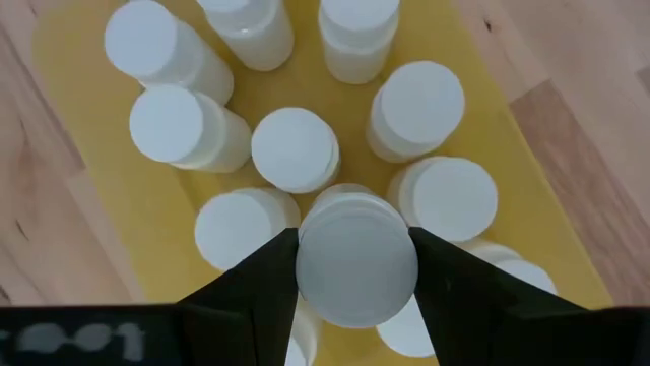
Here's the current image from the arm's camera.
Prompt: Is point x=360, y=27 more distant from the camera than 10 centimeters? (yes/no)
Response: Yes

Prompt: Which is at less depth: point x=537, y=350 or point x=464, y=142?
Response: Point x=537, y=350 is in front.

Prompt: If I drew a straight line from point x=504, y=315 to point x=464, y=142, how long would it be? Give it in centimeters.
Response: They're about 16.8 centimeters apart.

Prompt: Let me check the distance from point x=28, y=221 to point x=537, y=350. Give it in centimeters.
Response: Estimated: 29.9 centimeters.

Prompt: i need the depth for point x=218, y=190
Give it in centimeters.
Response: Roughly 21.8 centimeters from the viewpoint.

Prompt: Compute the depth of point x=268, y=280 in camera coordinates. Give it in centimeters.
Response: About 7.1 centimeters from the camera.

Prompt: how far away is point x=28, y=221 from the camera in this shot
Give it in centimeters.
Response: Somewhere near 22.8 centimeters.

